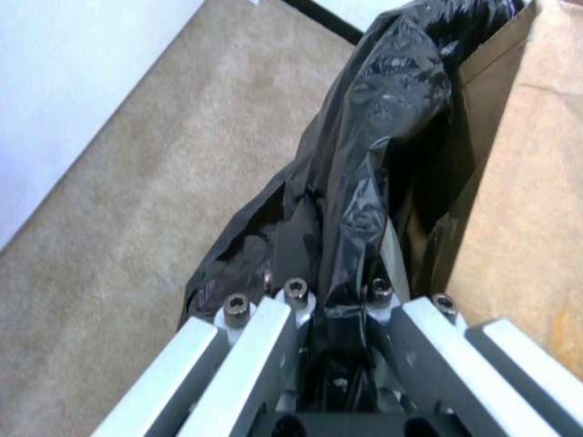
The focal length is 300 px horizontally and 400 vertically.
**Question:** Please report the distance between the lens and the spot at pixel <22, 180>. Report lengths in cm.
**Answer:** About 45.6 cm.

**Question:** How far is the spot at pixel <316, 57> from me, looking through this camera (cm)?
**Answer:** The camera is 106.8 cm from the spot at pixel <316, 57>.

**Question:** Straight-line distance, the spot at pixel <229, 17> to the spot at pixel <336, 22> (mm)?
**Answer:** They're about 436 mm apart.

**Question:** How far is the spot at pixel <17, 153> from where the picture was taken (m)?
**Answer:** 0.432 m from the camera.

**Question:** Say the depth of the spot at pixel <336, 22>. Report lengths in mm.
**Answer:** 1179 mm, roughly.

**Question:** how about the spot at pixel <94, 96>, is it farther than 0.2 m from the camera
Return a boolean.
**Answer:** true

